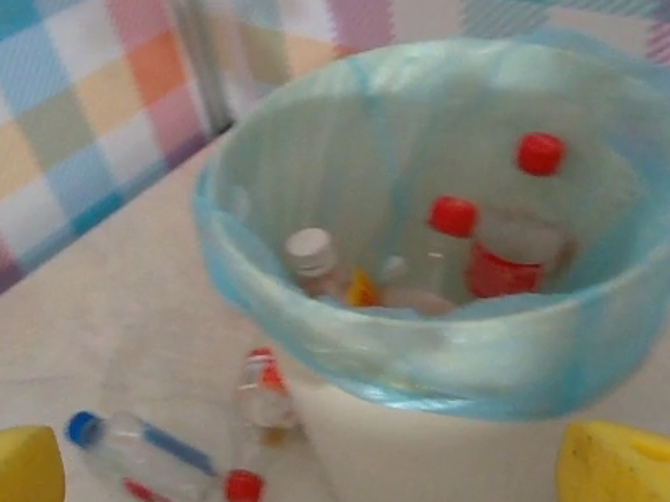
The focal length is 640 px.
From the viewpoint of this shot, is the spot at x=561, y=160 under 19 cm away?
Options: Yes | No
No

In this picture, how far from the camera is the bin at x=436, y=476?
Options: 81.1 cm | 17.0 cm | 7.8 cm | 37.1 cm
37.1 cm

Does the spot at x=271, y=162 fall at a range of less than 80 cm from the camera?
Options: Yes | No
Yes

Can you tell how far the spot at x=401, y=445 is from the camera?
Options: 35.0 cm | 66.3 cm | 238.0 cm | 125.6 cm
35.0 cm

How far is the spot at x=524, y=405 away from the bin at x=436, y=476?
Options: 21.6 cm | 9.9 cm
9.9 cm

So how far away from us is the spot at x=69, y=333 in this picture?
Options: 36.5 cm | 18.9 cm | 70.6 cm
70.6 cm

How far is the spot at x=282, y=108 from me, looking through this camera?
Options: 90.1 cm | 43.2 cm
43.2 cm

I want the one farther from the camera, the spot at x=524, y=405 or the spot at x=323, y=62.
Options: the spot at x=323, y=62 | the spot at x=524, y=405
the spot at x=323, y=62

